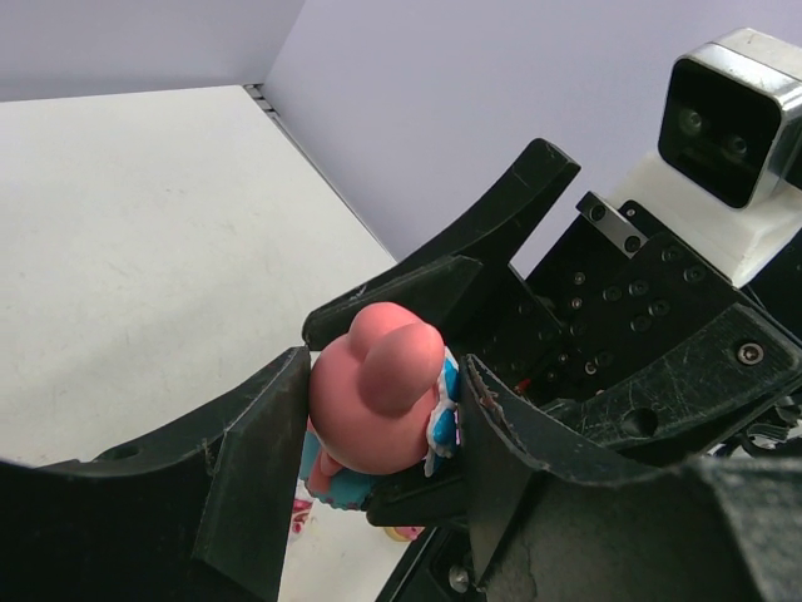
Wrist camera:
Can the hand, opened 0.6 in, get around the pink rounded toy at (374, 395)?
no
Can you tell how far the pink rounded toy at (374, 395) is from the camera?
approx. 4.9 in
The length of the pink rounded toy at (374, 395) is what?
approx. 1.9 in
